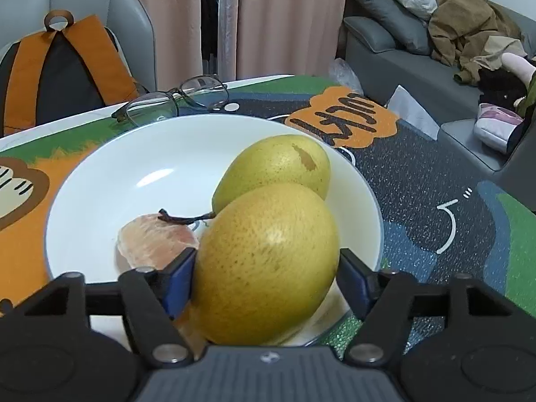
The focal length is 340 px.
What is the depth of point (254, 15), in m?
1.48
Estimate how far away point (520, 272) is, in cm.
20.3
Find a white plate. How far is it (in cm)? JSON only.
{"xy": [171, 164], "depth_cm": 24.8}
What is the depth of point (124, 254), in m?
0.17
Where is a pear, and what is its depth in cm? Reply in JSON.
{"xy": [266, 264], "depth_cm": 11.2}
